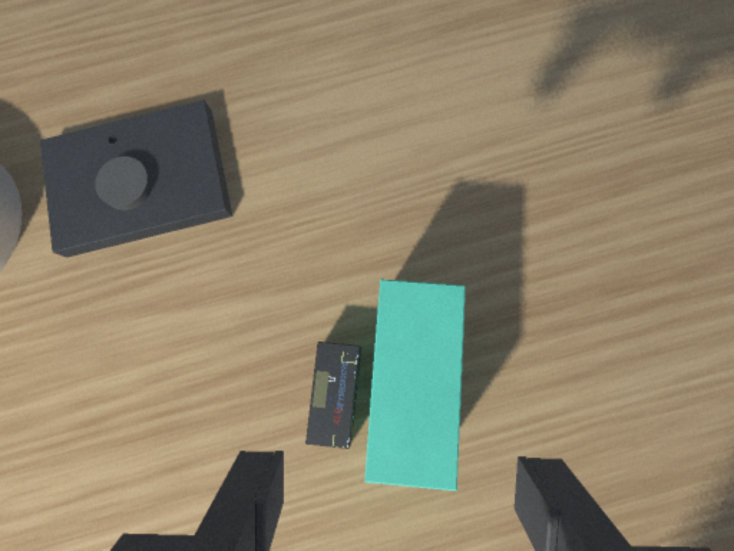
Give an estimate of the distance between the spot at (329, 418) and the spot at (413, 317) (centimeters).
9
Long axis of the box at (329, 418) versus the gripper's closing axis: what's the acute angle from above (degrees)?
86
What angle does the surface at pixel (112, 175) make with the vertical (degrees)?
90
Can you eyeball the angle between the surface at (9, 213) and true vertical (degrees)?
7
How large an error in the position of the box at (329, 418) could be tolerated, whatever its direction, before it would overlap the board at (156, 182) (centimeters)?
12
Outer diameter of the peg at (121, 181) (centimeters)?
4
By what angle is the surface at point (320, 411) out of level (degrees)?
0
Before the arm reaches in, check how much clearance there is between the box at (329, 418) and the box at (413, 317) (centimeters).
1
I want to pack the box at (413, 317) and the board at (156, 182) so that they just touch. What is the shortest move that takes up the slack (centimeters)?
13
